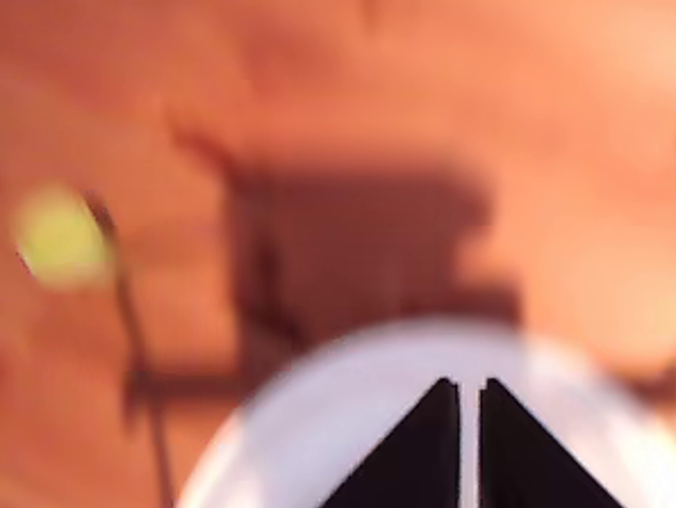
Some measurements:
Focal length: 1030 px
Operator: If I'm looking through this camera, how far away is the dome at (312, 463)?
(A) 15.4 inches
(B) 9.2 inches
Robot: A
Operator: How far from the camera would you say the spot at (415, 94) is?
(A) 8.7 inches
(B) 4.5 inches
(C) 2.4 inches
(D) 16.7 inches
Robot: D
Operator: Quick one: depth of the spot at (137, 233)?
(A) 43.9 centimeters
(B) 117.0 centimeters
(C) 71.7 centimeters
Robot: A
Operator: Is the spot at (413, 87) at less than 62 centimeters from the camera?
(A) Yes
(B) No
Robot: A
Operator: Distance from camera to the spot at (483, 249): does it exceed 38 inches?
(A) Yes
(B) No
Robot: B
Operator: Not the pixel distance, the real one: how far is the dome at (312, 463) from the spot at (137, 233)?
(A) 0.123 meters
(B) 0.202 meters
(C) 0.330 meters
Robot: A
